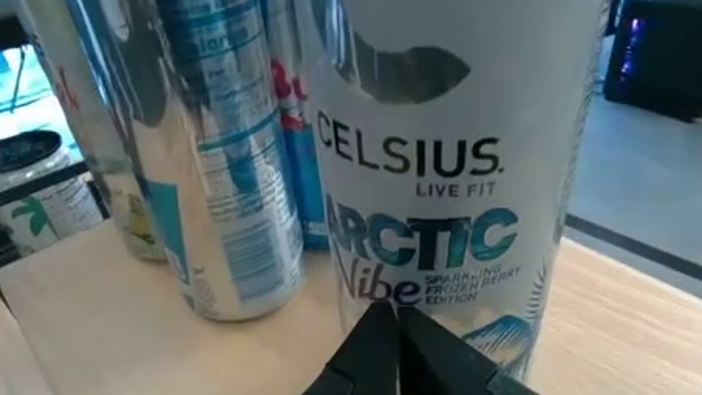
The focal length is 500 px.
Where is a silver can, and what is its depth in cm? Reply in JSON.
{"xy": [166, 13], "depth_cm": 12.8}
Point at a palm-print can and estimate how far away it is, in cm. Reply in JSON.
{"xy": [56, 212], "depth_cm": 32.1}
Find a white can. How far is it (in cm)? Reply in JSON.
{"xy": [450, 51], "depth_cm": 7.4}
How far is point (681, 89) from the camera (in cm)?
231.0
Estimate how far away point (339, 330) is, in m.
0.190
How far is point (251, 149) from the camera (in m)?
0.162
